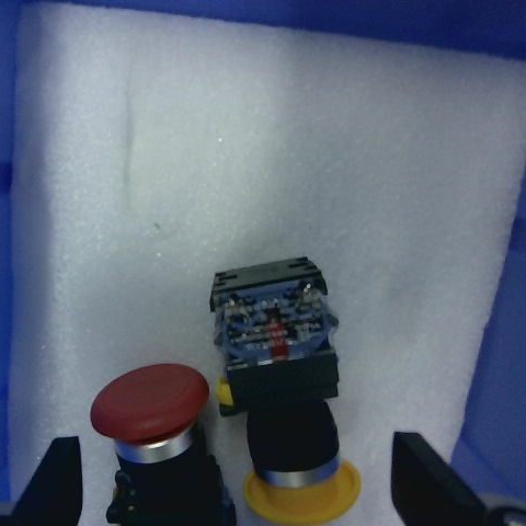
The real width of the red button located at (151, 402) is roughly 43 millimeters.
